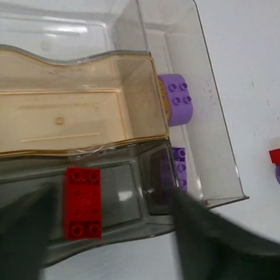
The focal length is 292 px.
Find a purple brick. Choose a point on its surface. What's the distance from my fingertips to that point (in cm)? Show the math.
Where the fingertips would meet: at (110, 192), depth ≈ 14.9 cm
Purple brick: at (176, 100), depth ≈ 33.1 cm
Ahead = object depth − fingertip depth = 33.1 − 14.9 = 18.2 cm
Right of the fingertips ≈ 6.7 cm
Down from the fingertips ≈ -8.4 cm
Total distance = √(ahead² + right² + down²) = √(18.2² + 6.7² + (-8.4)²) = 21.1 cm
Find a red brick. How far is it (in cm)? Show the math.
Position in the image: (82, 202)
Opposite edges: (82, 167), (82, 239)
Apparent span = 239 − 167 = 72 px
Actual span ≈ 6.3 cm
Distance = focal length × actual span ÷ apparent span = 292 × 6.3 ÷ 72 = 25.5 cm
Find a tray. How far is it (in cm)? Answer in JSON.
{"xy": [223, 165], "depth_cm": 32.8}
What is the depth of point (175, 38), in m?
0.374
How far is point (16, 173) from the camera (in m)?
0.259
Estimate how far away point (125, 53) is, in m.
0.261
